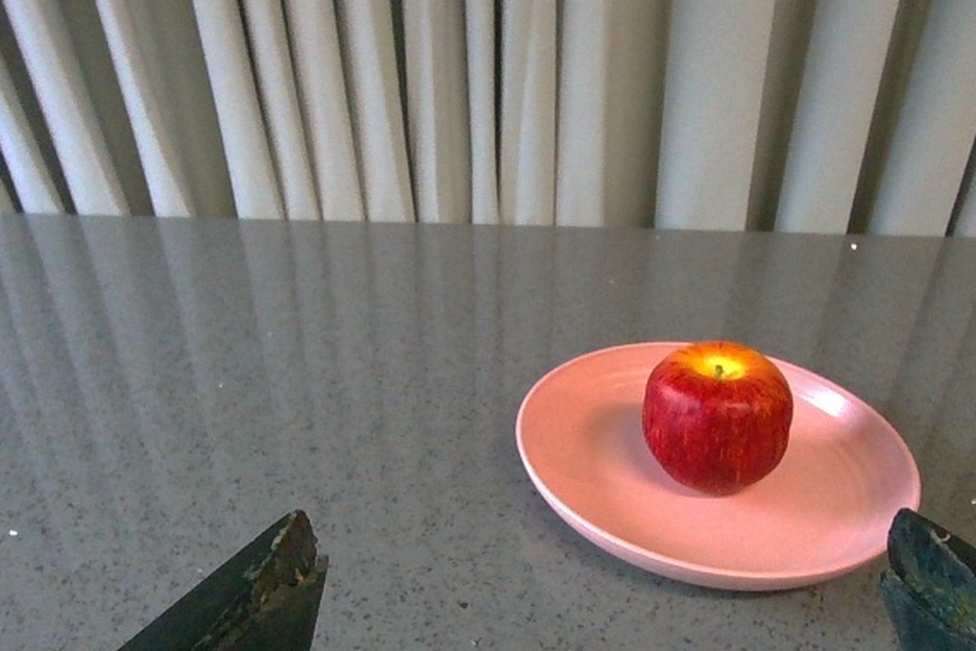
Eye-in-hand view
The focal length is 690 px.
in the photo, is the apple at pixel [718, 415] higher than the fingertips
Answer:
yes
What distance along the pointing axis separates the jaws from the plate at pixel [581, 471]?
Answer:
approx. 20.1cm
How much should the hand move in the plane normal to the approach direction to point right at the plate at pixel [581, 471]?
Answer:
right: 1.8cm, then down: 14.8cm
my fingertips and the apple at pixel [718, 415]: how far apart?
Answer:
approx. 21.4cm
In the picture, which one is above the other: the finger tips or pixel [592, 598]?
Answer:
the finger tips
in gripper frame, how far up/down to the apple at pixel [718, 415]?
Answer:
down: 9.6cm
